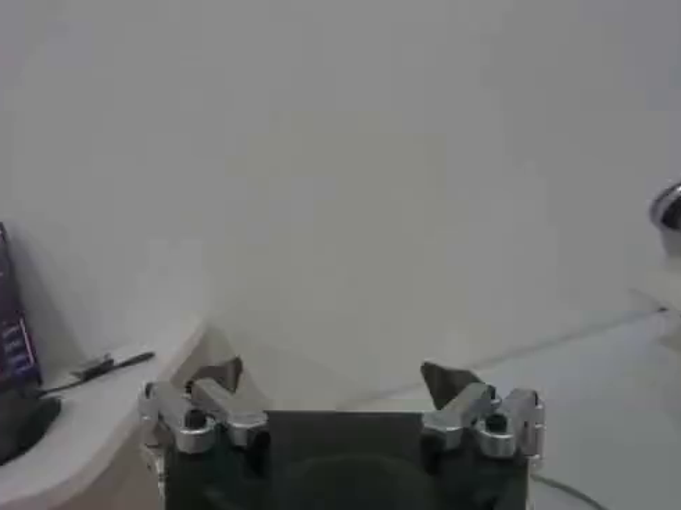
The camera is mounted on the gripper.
Q: Find the distance between point (174,74) and the camera.
A: 23.3 in.
Q: how far is it point (54,154) to point (565,333)
A: 30.2 in.
Q: Compute the depth of point (54,154) in camera coordinates.
A: 24.5 in.
Q: Say the depth of point (18,142).
A: 24.4 in.
Q: Looking at this photo, what's the depth of point (529,329)?
A: 26.3 in.
Q: Give the depth of point (565,333) relative to the camera.
A: 26.2 in.
Q: Does point (95,320) fall at a range of less than 40 in from the camera? True or false?
A: True.
